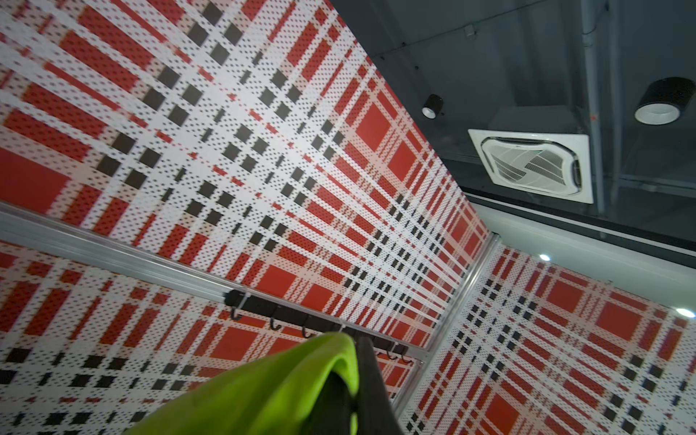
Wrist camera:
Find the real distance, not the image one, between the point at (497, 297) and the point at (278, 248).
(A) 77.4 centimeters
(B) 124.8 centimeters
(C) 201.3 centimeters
(A) 77.4 centimeters
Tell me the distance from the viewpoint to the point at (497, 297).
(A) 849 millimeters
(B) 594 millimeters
(A) 849 millimeters
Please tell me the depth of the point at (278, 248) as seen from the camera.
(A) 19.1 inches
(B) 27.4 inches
(A) 19.1 inches
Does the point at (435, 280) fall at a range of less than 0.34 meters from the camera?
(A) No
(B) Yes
(A) No
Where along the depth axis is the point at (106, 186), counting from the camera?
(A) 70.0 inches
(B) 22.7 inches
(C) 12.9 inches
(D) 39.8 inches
(C) 12.9 inches
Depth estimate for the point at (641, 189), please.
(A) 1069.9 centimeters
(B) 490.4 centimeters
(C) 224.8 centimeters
(C) 224.8 centimeters
